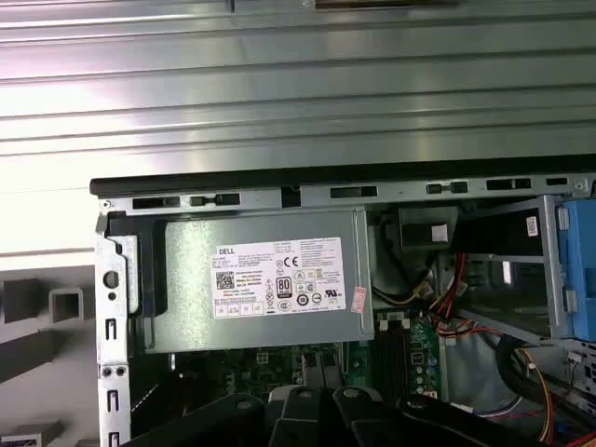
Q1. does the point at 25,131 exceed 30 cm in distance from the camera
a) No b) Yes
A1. b

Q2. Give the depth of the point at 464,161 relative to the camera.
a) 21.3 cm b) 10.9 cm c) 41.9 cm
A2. a

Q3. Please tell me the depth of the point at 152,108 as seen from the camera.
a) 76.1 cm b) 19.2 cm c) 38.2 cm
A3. c

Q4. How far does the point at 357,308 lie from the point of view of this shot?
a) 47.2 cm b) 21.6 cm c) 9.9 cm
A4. b

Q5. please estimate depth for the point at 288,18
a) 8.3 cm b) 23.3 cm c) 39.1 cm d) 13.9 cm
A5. c

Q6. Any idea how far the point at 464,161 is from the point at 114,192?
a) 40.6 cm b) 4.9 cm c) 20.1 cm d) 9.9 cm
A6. c

